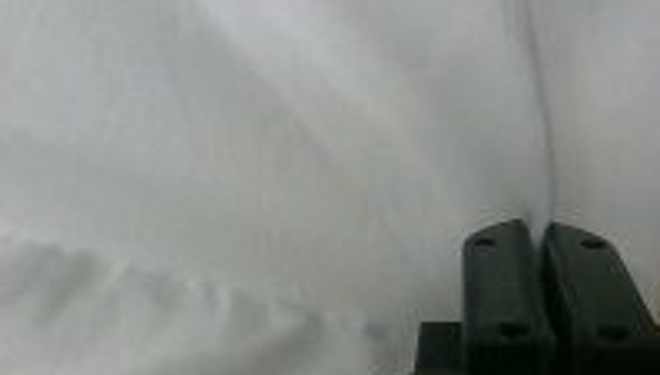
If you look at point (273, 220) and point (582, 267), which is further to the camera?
point (273, 220)

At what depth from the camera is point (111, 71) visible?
0.151m

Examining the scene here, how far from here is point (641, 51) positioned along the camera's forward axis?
0.128m

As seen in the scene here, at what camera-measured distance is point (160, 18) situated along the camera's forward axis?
0.522 ft

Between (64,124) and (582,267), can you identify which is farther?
(64,124)

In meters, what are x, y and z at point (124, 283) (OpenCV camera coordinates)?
(-0.031, 0.015, 0.119)

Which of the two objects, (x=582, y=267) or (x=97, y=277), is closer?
(x=582, y=267)

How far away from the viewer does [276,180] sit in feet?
0.407

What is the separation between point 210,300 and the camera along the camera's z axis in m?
0.113

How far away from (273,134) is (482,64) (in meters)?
0.039

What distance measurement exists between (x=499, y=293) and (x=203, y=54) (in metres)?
0.089

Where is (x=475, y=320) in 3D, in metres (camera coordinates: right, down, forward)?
(0.016, 0.015, 0.077)

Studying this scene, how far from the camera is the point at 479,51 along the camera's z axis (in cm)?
12.9

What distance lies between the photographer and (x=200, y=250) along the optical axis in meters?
0.119

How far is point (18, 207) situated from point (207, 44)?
0.151 ft

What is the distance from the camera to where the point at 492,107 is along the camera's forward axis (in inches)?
4.76

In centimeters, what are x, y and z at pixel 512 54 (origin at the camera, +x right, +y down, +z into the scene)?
(3.2, -2.4, 12.7)

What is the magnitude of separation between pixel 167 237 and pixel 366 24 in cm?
5.5

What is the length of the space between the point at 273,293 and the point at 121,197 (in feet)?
0.112

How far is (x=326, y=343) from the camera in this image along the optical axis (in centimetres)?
10.5

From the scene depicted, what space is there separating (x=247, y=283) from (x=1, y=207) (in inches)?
1.90
